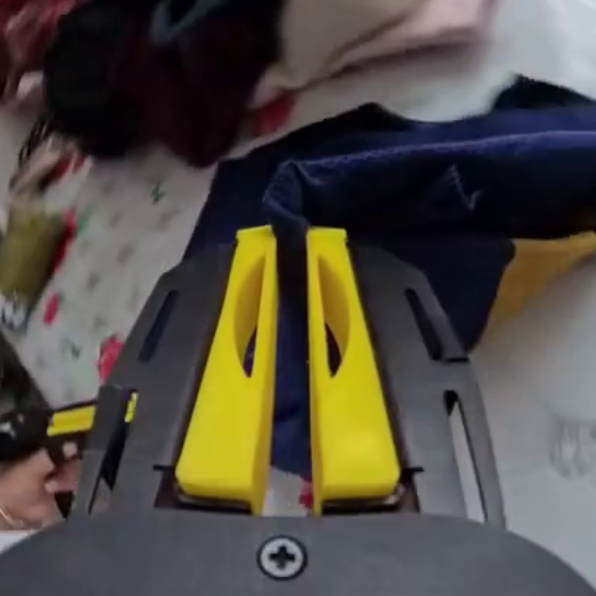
From the viewpoint of this photo, the spot at pixel (522, 356) is 322 millimeters away.
From the viewpoint of this photo, the spot at pixel (254, 179) is 600 millimeters away.
From the viewpoint of this photo, the spot at pixel (331, 62) is 533 millimeters away.
From the viewpoint of this photo, the spot at pixel (35, 44) is 1210 millimeters away.
From the viewpoint of this photo, the spot at pixel (251, 138) is 651 millimeters away.
From the viewpoint of this photo, the spot at pixel (295, 32) is 503 millimeters away.
The range from the camera to the spot at pixel (366, 27) is 463 millimeters.
